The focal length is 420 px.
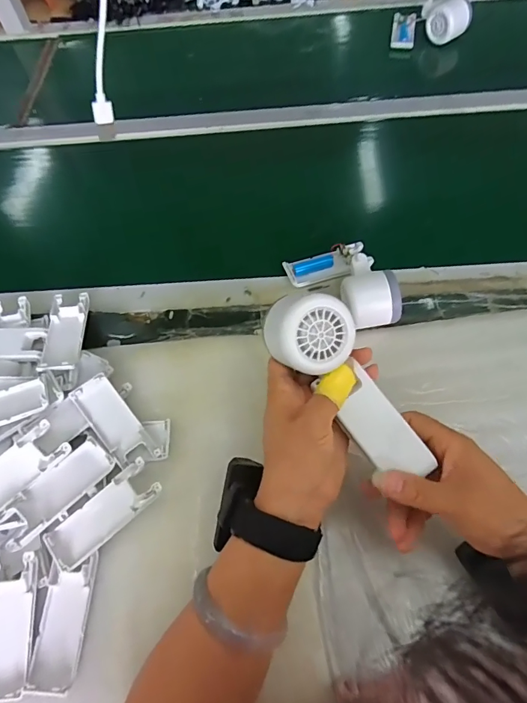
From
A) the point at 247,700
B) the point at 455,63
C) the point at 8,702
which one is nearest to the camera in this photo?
the point at 247,700

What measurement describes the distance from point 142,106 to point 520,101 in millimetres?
671

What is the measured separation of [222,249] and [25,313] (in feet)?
1.508

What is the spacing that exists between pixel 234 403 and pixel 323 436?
148 millimetres

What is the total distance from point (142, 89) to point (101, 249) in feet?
1.010

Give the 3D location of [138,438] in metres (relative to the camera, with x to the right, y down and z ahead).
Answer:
(-0.123, 0.085, 0.414)

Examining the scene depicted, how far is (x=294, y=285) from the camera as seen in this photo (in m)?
0.505

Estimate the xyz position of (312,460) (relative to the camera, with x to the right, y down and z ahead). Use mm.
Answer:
(34, 75, 292)

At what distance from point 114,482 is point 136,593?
0.309 ft

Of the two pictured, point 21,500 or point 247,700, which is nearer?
point 247,700

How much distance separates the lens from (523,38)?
41.68 inches

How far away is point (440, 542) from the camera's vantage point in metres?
0.356

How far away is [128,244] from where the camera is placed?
822 millimetres

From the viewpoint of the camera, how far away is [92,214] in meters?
0.777

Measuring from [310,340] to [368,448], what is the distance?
0.092 m

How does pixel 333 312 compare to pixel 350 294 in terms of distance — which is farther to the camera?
pixel 350 294

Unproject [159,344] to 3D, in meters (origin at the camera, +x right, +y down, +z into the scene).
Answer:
(-0.119, -0.008, 0.483)

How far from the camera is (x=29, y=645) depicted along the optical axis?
346 millimetres

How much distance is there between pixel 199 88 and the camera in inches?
31.99

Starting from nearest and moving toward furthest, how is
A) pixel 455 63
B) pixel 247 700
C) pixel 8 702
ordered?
1. pixel 247 700
2. pixel 8 702
3. pixel 455 63

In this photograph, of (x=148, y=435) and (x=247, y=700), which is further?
(x=148, y=435)

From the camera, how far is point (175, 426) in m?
0.420

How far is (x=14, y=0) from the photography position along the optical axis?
81.1cm
